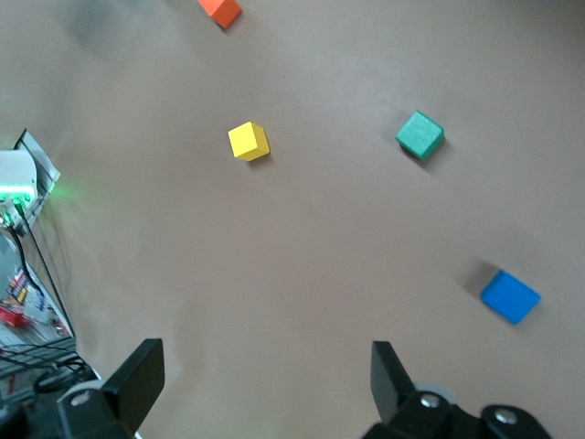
In the gripper's frame, the block @ (x=421, y=134) sits relative to its pointing line, up or down, at 143 mm up.
The left/right gap between the gripper fingers and the block @ (x=421, y=134) measures 196 mm to the right.
The depth of the block @ (x=421, y=134) is 506 mm.
